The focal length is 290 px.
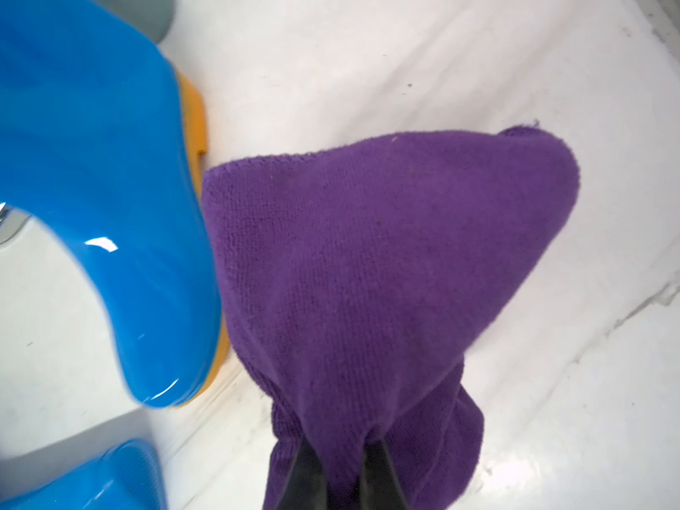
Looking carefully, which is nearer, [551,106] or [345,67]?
[551,106]

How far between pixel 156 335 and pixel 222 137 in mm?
148

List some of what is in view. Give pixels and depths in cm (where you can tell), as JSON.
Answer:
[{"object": "standing boot", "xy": [77, 154], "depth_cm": 15.1}, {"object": "cloth", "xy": [369, 273]}]

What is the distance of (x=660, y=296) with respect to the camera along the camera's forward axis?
14.3cm

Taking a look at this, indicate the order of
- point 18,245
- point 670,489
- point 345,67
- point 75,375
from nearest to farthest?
point 670,489 → point 345,67 → point 75,375 → point 18,245

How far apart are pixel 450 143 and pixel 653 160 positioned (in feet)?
0.456

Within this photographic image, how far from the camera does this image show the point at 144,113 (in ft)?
0.619

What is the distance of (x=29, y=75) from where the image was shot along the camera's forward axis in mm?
142

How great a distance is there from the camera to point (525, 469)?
151mm

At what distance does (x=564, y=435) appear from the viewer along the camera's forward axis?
0.148 m

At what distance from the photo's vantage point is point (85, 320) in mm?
260

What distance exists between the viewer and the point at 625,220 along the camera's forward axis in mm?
150

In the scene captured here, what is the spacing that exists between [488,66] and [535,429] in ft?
0.655

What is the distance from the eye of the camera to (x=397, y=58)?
0.645 ft

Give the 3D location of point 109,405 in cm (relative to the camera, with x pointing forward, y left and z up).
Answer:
(24.1, 19.3, -11.8)

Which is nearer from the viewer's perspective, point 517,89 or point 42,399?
point 517,89

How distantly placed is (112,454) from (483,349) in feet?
0.842

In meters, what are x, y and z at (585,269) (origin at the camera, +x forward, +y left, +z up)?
(0.153, -0.133, -0.007)
